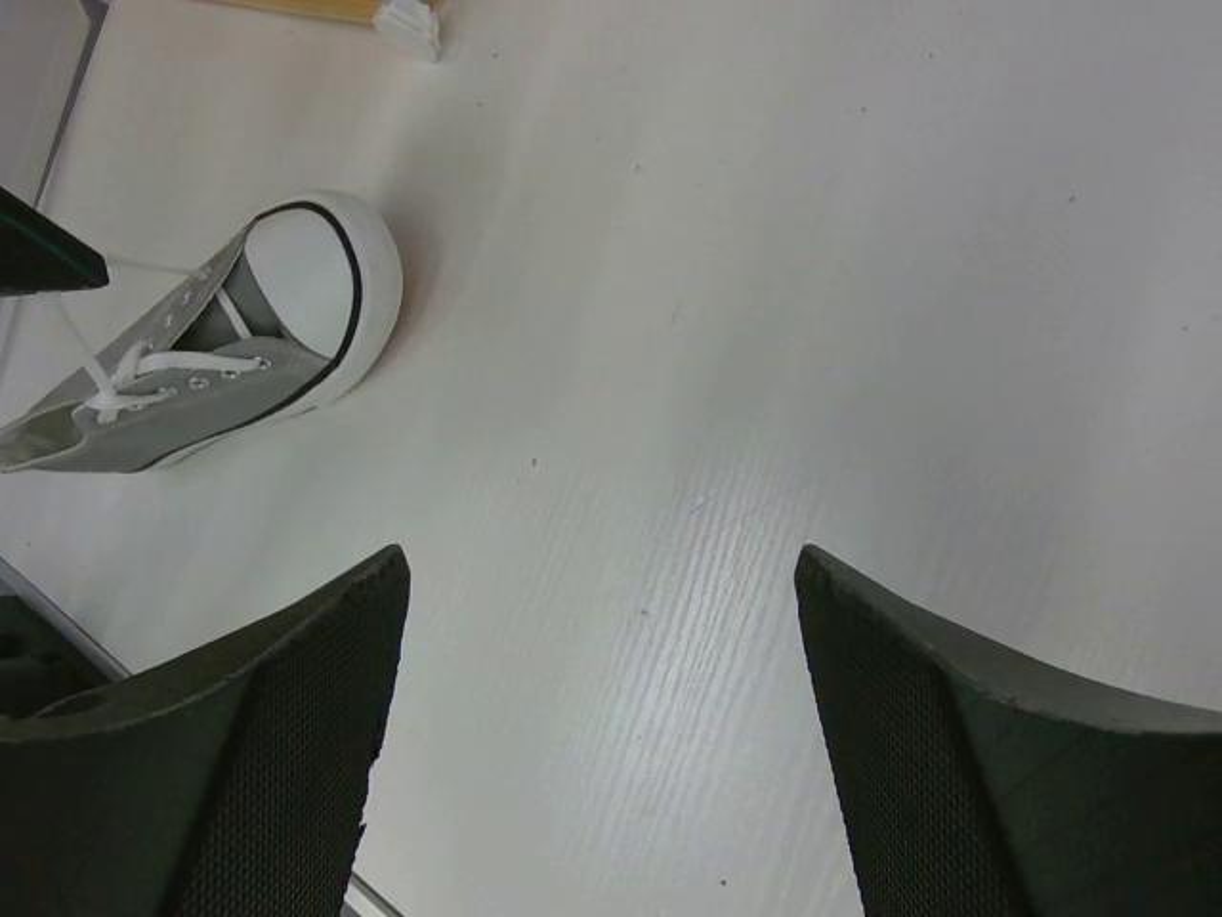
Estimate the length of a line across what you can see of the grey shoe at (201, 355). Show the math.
Physical span ≈ 7.1 cm
Edges: (158, 304), (257, 423)
Apparent span = sqrt((257 - 158)^2 + (423 - 304)^2) = 155 px
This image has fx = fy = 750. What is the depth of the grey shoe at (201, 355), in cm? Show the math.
Depth = focal length * physical span / apparent span = 750 * 7.1 / 155 = 34.4 cm
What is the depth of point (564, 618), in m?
0.308
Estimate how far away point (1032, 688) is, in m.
0.078
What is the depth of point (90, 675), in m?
0.439
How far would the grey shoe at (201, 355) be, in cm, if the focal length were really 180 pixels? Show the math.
Depth = focal length * physical span / apparent span = 180 * 7.1 / 155 = 8.2 cm
